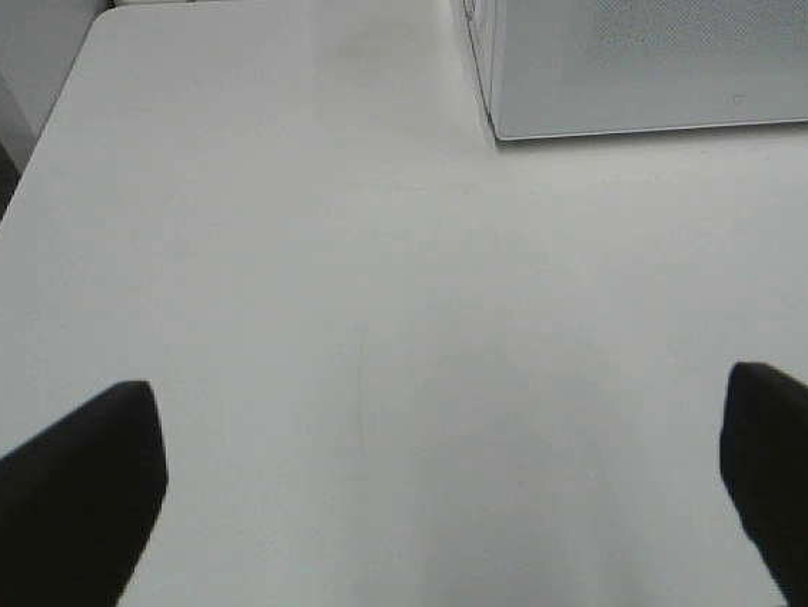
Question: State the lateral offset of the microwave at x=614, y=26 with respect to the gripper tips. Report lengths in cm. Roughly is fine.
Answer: Just about 12 centimeters to the right.

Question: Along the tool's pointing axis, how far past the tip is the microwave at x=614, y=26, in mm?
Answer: 380 millimeters.

